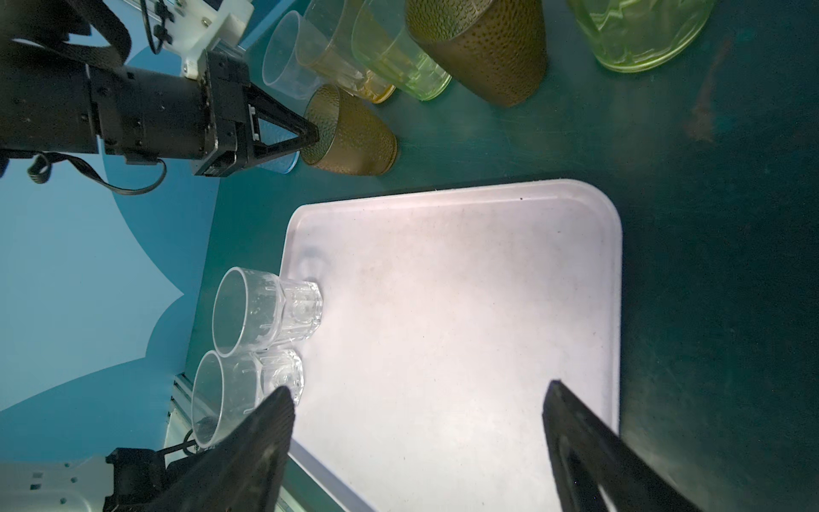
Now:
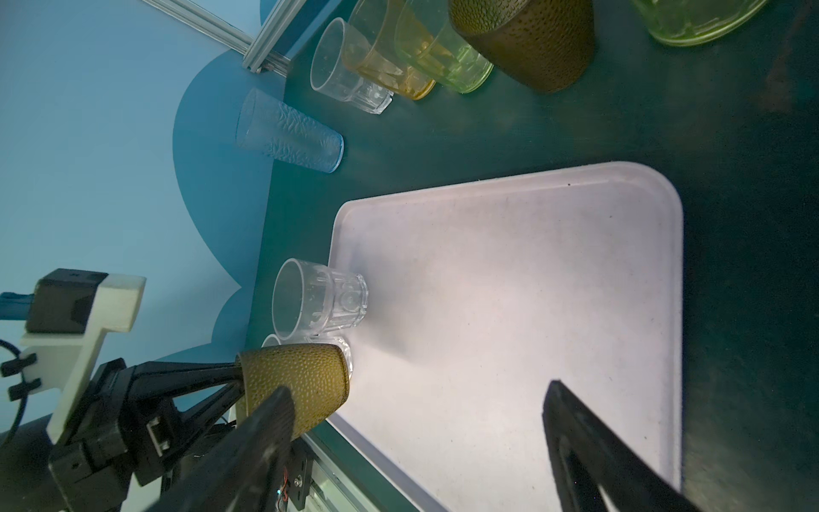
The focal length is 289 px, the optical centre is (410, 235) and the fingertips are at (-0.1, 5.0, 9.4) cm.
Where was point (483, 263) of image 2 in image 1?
[439, 275]
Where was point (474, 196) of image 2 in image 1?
[431, 206]
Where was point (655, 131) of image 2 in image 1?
[599, 151]
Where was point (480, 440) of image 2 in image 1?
[433, 457]
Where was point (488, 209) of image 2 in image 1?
[445, 219]
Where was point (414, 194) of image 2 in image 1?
[371, 201]
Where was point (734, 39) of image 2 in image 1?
[667, 70]
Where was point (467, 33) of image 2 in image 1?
[423, 40]
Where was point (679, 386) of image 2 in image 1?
[617, 399]
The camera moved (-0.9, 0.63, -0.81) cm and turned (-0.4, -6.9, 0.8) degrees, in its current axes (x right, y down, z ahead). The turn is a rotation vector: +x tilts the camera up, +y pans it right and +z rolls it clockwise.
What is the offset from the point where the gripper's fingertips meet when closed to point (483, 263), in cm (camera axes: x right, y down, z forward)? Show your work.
Match in image 1: (439, 275)
Lens distortion: small, but non-square pixels can throw off triangulation
Depth ≈ 25.3 cm
Right of the camera ≈ 6.4 cm
Down from the camera ≈ 2.3 cm
From the fingertips = (right, down, depth) - fingertips = (6.4, 2.3, 25.3) - (-0.1, 5.0, 9.4) = (6.5, -2.7, 15.9) cm
If I closed now, would that point be between the fingertips? no
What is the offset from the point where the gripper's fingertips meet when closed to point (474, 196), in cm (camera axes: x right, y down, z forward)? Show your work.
Match in image 1: (431, 206)
Lens distortion: small
With the camera's turn undone = (431, 206) rotated by (0.4, 6.9, -0.8) degrees = (466, 203)
Shift in x = 466 - 474 = -8 px, too small to triangulate
Depth ≈ 27.0 cm
Right of the camera ≈ 6.0 cm
Down from the camera ≈ -3.4 cm
From the fingertips = (right, down, depth) - fingertips = (6.0, -3.4, 27.0) - (-0.1, 5.0, 9.4) = (6.1, -8.4, 17.6) cm
If I closed now, would that point be between the fingertips? no
